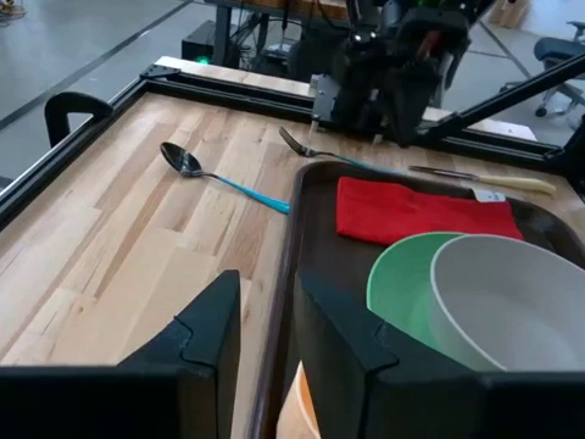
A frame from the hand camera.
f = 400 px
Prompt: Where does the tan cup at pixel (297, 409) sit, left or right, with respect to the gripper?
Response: Right

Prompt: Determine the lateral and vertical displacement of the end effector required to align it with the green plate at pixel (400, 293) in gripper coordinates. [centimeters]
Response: 15.4 cm to the right, 14.7 cm down

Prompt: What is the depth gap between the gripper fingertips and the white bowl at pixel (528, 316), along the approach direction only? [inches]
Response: 9.3 in

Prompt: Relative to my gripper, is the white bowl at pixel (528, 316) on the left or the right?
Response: Right

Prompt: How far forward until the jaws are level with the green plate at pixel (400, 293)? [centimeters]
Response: 25.4 cm

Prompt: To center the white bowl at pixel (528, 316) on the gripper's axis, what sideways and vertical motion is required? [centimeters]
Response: 27.7 cm to the right, 16.3 cm down

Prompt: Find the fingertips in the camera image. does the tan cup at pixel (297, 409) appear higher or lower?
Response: Lower

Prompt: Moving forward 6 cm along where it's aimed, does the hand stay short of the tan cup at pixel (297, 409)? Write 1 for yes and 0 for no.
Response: 1

